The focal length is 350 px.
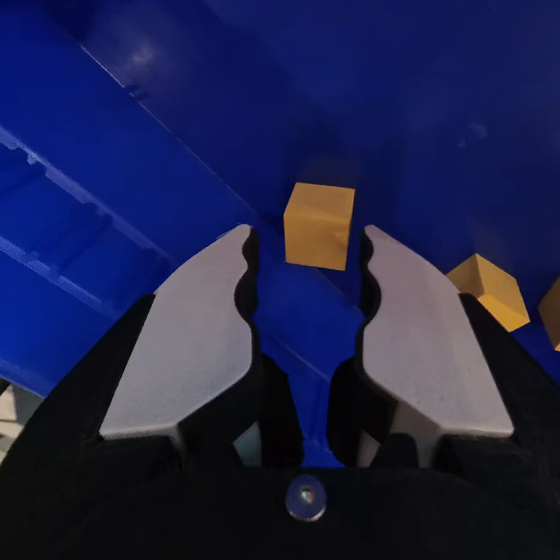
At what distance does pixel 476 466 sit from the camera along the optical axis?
5.6cm

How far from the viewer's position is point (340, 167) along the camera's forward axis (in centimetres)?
13.8

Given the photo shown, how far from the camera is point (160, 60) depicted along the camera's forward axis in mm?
127

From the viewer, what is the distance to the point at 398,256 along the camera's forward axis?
0.341 ft

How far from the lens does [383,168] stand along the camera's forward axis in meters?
0.133

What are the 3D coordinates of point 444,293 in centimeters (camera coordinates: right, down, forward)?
(4.4, 0.3, 9.0)

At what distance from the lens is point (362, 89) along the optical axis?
0.115 meters

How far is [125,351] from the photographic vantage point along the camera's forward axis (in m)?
0.081

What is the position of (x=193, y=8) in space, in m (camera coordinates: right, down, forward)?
(-0.028, -0.090, 0.112)

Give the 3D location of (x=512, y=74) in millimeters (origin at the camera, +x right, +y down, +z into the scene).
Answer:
(74, -65, 100)

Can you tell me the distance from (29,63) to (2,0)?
0.059 ft

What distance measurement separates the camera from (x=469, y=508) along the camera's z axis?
48 millimetres

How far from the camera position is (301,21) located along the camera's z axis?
106 millimetres

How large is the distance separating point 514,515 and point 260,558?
0.034 m
